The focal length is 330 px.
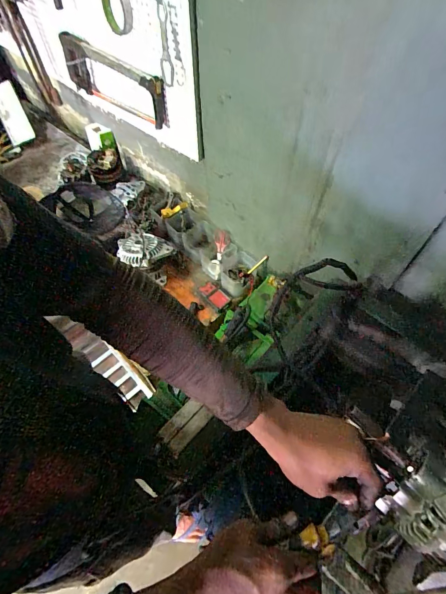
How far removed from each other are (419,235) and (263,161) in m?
0.384

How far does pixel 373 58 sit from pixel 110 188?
2.891 feet

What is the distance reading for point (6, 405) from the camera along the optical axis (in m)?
0.561

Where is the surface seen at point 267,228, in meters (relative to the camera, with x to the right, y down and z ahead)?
(0.123, -0.187, 0.921)

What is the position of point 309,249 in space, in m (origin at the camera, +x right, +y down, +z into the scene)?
(0.221, -0.123, 0.856)

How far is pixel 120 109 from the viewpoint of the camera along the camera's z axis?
1.003 m

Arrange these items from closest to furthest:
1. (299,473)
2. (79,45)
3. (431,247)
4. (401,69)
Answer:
(299,473) < (401,69) < (431,247) < (79,45)

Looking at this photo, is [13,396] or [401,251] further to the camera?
[401,251]

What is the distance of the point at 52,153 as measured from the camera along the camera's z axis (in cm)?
136.1

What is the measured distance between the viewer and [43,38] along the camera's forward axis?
3.401ft

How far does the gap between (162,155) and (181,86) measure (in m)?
0.333

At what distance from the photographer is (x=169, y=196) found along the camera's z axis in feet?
3.953

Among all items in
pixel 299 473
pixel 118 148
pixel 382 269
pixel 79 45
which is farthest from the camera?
pixel 118 148

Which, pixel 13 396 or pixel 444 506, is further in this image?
pixel 13 396

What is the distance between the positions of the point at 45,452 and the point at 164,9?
853mm

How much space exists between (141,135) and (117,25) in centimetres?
39.6

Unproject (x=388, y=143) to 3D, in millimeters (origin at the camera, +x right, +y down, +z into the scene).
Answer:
(306, -283, 619)

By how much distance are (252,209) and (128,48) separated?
48.0 cm

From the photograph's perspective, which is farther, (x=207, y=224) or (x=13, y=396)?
(x=207, y=224)

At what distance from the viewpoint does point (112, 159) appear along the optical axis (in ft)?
3.893

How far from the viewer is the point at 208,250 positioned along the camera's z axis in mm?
1161

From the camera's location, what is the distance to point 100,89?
3.265 feet

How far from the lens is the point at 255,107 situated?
0.737 meters
